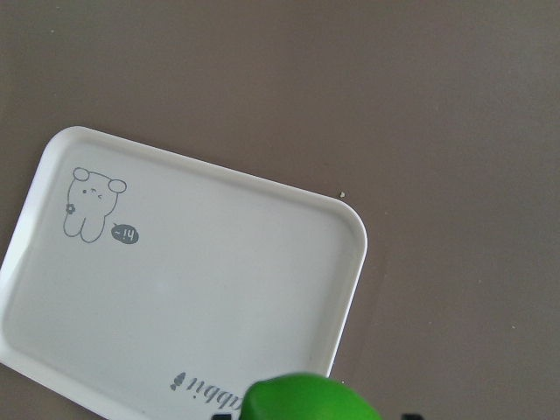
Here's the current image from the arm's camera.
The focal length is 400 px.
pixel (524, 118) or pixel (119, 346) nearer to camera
pixel (524, 118)
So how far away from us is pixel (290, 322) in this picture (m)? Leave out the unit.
0.313
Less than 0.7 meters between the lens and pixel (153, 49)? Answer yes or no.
yes
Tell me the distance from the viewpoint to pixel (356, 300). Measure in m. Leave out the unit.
0.306
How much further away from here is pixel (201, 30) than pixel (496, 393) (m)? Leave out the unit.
0.096
